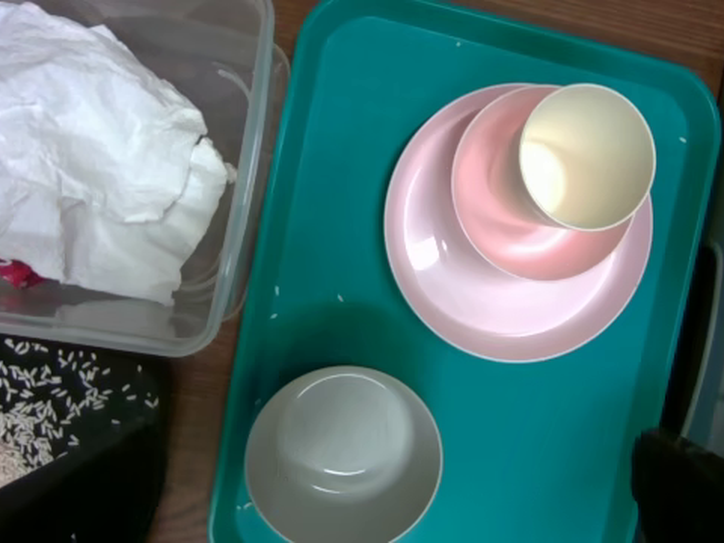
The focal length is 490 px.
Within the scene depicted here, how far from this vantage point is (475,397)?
34.6 cm

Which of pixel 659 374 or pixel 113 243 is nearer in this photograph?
pixel 113 243

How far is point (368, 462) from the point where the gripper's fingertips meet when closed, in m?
0.27

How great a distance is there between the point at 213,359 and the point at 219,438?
0.06 metres

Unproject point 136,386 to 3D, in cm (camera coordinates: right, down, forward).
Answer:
(-15.0, 7.7, 33.9)

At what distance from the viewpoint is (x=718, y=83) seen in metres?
0.34

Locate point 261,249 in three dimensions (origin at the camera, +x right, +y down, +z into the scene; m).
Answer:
(-0.064, -0.014, 0.325)

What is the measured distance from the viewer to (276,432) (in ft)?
1.09

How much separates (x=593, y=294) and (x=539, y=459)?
0.13 m

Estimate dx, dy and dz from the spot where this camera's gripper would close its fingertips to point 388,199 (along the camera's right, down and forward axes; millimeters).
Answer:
(11, -80, 222)

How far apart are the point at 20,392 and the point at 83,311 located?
98mm

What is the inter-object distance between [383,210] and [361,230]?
2.1 centimetres

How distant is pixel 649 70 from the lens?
328mm

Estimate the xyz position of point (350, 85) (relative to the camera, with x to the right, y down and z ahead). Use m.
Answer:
(-0.007, -0.126, 0.333)

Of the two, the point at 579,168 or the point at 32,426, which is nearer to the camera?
the point at 579,168

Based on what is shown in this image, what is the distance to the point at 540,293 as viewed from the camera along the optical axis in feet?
1.11

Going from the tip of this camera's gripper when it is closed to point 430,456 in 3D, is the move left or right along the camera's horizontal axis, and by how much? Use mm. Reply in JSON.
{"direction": "right", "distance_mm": 37}

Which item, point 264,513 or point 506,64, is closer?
point 264,513

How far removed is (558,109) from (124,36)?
0.27 meters

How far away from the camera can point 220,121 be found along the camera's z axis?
1.080 ft

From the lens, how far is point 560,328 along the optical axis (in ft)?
1.11

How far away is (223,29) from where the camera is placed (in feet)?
1.05

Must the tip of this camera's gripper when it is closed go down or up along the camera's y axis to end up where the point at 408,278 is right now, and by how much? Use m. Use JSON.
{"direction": "up", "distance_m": 0.029}

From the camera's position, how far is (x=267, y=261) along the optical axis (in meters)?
0.33

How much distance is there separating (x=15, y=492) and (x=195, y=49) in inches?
12.43
